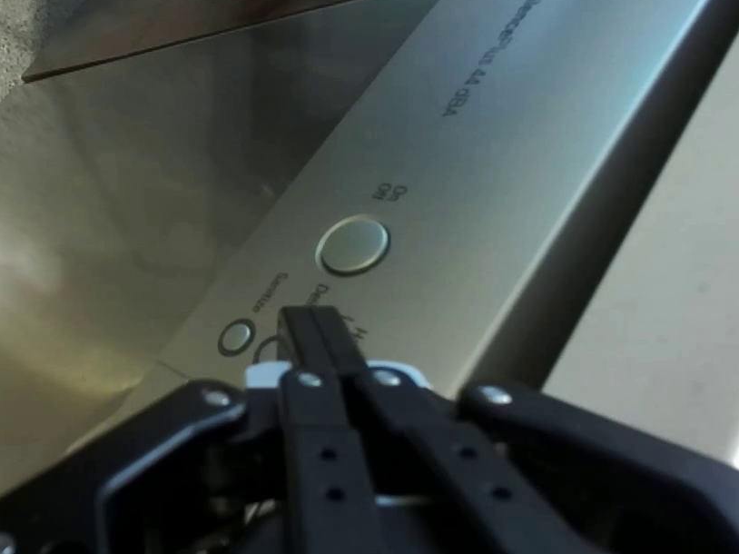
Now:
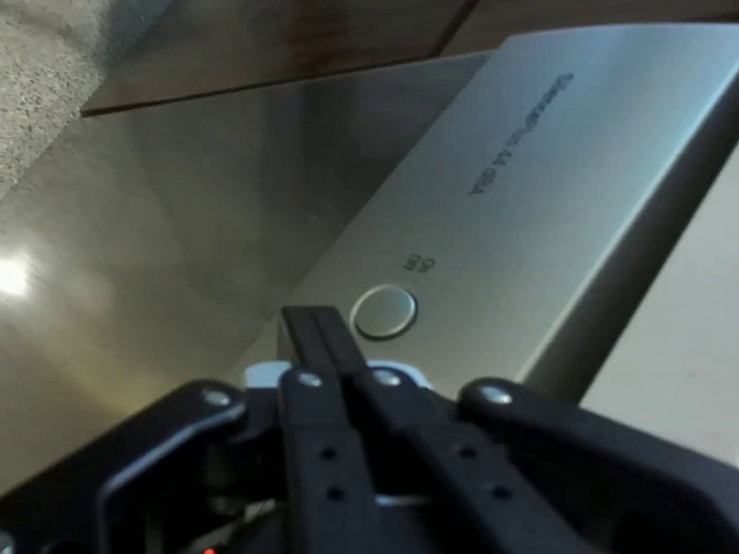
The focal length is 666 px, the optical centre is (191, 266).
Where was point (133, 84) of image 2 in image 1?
[78, 45]
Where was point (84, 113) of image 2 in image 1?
[27, 79]
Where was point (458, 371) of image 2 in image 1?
[438, 304]
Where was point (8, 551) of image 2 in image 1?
on the gripper
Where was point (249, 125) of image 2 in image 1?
[199, 75]
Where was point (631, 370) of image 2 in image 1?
[629, 291]
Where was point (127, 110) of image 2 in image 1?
[71, 72]
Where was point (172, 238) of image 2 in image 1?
[120, 195]
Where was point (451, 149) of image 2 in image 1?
[418, 74]
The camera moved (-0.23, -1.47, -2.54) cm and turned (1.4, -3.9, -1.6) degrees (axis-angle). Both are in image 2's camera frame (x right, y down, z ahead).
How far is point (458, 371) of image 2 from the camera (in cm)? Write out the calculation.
In image 1: (438, 304)
Lens distortion: small
Corrected for the turn = (438, 304) rotated by (-1.4, 3.9, 1.6) degrees = (490, 329)
Disparity in y = 329 - 371 = -42 px
Pixels from centre = 329 - 266 = 63 px
Depth = (focal length × move down - pixels from centre × move ahead) / disparity = (666 × (-1.47) - 63 × (-2.54)) / (-42) = (-979.02 - (-160.02)) / (-42) = -819 / (-42) = 19.5 cm
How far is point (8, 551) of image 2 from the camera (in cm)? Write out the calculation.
In image 1: it moves with the camera, so can't triangulate
Depth ≈ 8.5 cm
